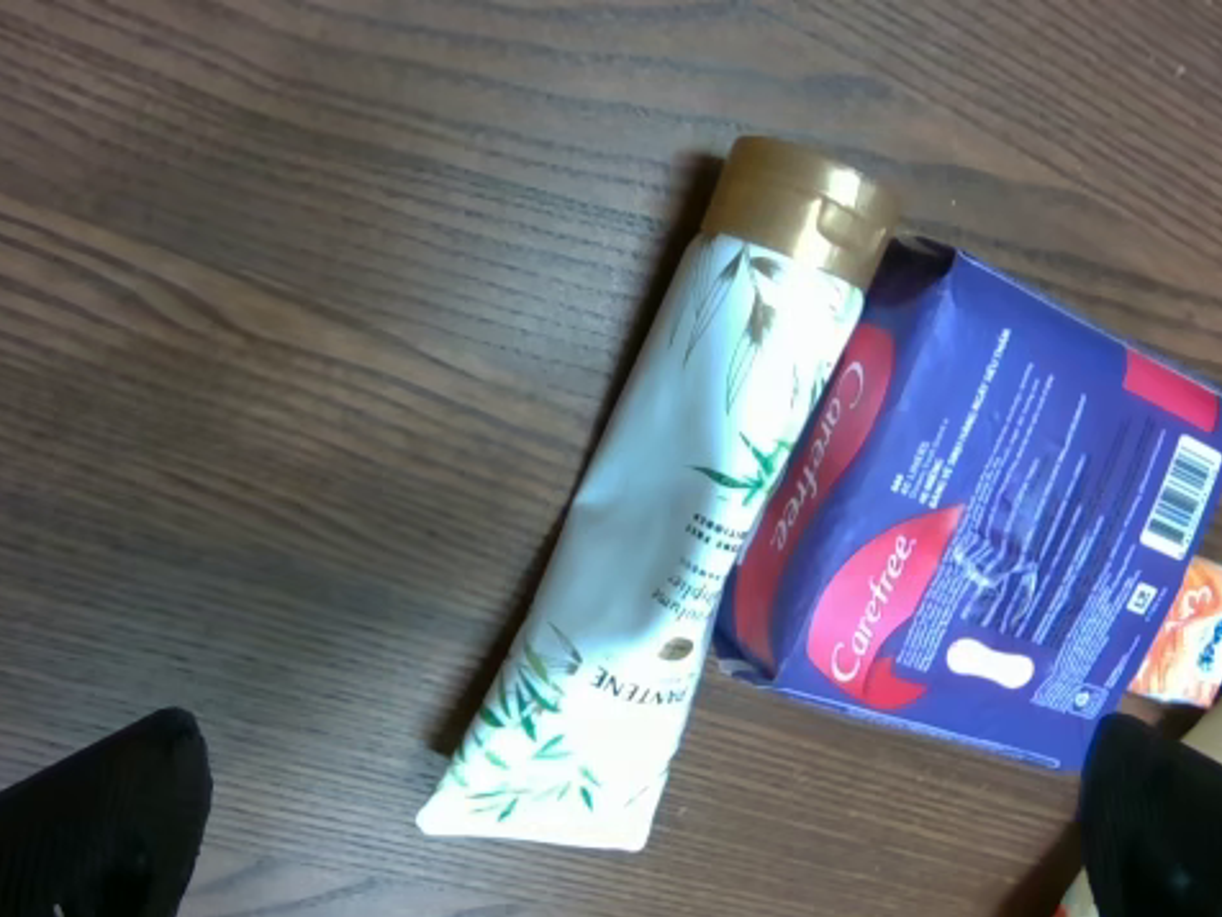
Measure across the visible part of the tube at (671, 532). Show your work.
Real size ≈ 20.5 cm
Opposite edges: (527, 838), (844, 166)
Size in the image = √((844 − 527)² + (838 − 166)²) = 743 px
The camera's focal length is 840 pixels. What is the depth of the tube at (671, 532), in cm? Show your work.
Depth = focal length × real size / size in the image = 840 × 20.5 / 743 = 23.2 cm
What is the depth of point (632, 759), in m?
0.23
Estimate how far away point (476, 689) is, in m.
0.25
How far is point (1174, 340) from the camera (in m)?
0.29
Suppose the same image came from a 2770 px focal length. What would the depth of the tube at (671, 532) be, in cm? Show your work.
Depth = focal length × real size / size in the image = 2770 × 20.5 / 743 = 76.4 cm
